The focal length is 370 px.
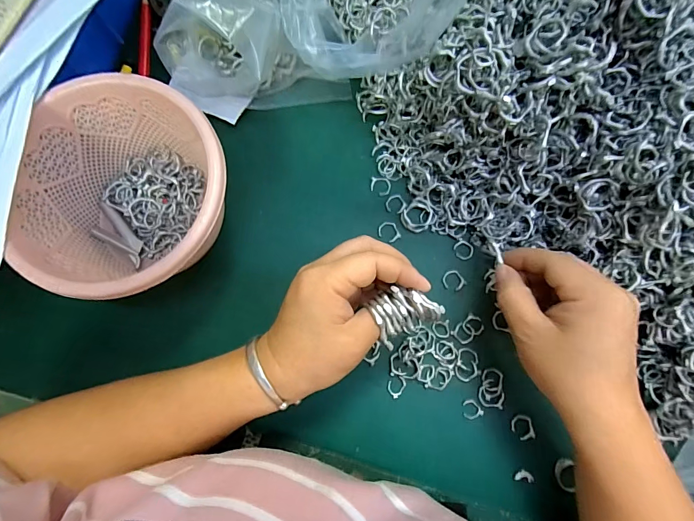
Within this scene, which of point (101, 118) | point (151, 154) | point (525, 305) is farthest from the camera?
point (151, 154)

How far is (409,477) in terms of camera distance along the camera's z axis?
0.947 ft

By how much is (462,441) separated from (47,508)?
0.865ft

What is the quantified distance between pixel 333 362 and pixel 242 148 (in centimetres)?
22.0

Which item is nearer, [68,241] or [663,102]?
[663,102]

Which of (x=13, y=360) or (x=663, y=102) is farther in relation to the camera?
(x=13, y=360)

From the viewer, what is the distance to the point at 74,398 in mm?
227

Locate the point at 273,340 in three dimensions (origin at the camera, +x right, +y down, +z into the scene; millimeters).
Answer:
(-44, 49, 223)

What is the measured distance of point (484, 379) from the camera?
0.299 m

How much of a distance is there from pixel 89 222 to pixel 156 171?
68mm

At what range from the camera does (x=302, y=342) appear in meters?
0.211

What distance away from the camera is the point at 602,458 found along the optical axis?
209 mm

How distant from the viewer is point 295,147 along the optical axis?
344mm

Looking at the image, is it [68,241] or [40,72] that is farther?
[68,241]

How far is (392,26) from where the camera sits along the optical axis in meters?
0.274

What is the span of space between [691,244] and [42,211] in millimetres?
456

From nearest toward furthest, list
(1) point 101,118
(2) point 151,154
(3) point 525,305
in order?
(3) point 525,305, (1) point 101,118, (2) point 151,154

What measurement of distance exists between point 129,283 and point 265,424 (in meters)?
0.153

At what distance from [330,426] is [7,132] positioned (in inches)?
11.86

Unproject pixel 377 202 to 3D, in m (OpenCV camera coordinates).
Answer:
(0.028, -0.051, 0.326)

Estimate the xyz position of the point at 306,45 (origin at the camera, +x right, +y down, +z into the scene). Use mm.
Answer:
(-31, -164, 281)

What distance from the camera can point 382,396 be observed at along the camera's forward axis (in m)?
0.298

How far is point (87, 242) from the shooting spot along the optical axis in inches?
11.55
